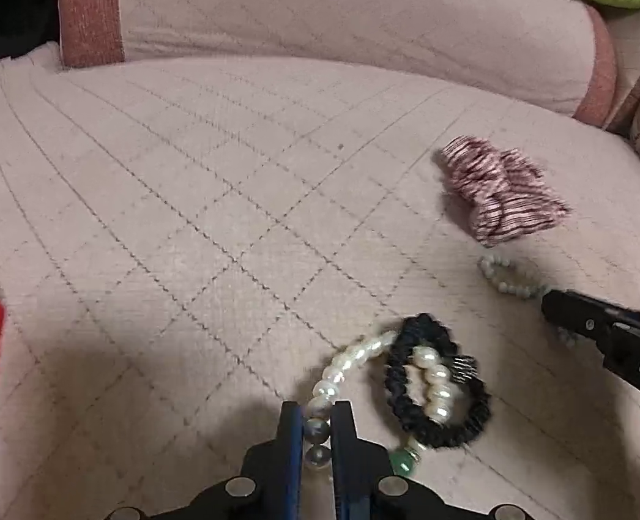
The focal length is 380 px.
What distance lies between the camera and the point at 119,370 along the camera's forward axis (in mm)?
132

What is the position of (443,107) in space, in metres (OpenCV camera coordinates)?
(0.116, -0.149, 0.328)

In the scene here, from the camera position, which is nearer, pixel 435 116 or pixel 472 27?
pixel 435 116

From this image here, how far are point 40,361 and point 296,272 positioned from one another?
0.126 metres

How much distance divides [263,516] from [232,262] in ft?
0.406

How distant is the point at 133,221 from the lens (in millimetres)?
180

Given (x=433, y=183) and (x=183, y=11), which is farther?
(x=183, y=11)

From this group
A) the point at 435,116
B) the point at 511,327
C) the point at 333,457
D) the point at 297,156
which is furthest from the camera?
the point at 435,116

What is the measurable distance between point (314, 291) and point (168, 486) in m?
0.105

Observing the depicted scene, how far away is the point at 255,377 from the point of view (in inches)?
5.58

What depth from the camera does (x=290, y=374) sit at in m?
0.145

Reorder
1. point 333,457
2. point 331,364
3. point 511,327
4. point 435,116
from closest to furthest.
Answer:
point 333,457
point 331,364
point 511,327
point 435,116

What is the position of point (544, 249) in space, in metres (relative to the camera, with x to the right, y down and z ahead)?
(0.154, -0.012, 0.227)

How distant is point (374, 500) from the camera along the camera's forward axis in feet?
0.221

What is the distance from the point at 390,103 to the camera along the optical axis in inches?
12.10

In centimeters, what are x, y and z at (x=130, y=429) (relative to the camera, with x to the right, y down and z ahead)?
(-7.2, 6.1, 11.8)

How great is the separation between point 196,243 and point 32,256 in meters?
0.093

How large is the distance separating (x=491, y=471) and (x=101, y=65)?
18.75 inches

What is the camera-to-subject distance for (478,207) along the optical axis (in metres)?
0.204

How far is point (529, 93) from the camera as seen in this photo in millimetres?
431

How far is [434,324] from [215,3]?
1.241ft

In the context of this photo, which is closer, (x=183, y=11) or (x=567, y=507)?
(x=567, y=507)

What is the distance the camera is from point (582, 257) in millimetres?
231
